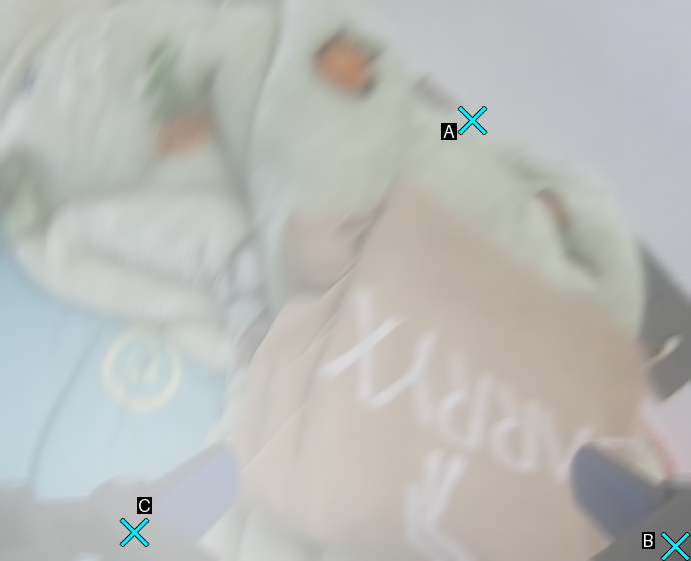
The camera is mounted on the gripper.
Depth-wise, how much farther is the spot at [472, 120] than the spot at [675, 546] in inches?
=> 20.0 inches.
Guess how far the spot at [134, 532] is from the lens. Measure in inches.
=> 3.0 inches.
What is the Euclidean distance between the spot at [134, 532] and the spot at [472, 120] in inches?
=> 22.5 inches.
